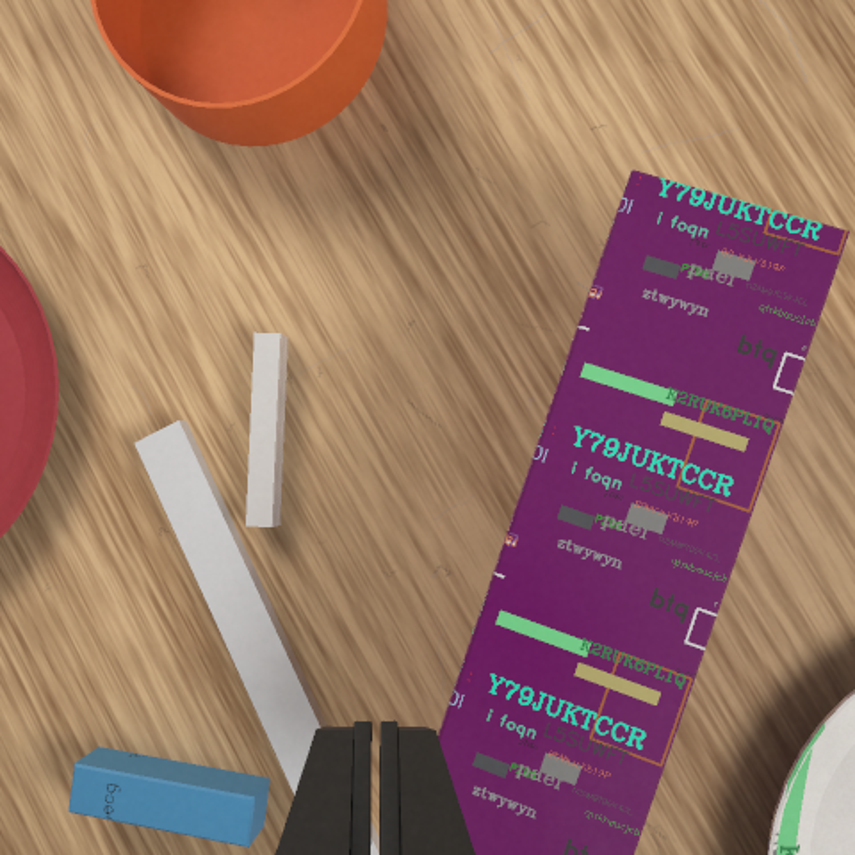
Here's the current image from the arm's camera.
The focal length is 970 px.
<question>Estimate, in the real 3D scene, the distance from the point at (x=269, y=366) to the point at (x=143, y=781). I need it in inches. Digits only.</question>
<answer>5.2</answer>
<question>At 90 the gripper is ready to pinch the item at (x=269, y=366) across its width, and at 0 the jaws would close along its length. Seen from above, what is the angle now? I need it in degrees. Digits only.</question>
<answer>88</answer>
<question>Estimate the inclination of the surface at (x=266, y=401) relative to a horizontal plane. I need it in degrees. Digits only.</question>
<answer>0</answer>
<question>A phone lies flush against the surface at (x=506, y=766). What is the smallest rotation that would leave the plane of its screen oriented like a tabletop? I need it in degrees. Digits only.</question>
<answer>0</answer>
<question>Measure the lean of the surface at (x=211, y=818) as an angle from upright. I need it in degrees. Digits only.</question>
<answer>90</answer>
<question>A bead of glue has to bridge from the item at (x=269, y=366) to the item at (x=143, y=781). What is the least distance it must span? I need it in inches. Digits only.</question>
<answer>3.1</answer>
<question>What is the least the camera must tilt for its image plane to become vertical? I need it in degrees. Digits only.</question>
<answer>84</answer>
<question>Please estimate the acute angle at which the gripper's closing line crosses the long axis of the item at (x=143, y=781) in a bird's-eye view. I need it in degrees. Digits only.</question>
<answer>7</answer>
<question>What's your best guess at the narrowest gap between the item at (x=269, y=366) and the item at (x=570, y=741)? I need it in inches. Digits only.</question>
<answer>2.7</answer>
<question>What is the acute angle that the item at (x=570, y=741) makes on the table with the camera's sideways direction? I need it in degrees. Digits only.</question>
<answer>71</answer>
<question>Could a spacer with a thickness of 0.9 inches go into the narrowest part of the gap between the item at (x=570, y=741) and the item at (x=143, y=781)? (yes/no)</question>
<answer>Yes</answer>
